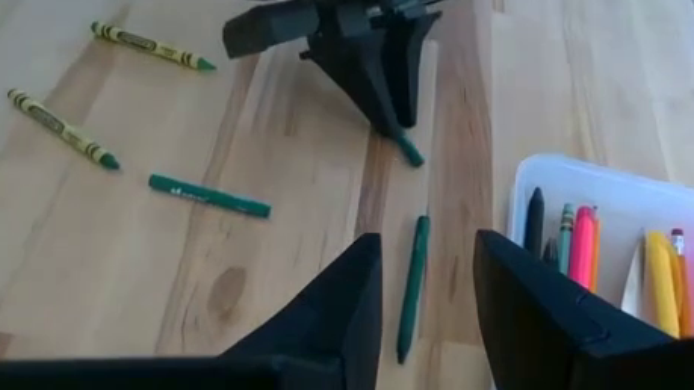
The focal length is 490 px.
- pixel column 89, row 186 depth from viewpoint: 11.9 inches
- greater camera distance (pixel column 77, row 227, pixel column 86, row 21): pixel column 86, row 21
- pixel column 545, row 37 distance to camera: 15.6 inches
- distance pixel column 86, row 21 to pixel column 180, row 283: 8.4 inches
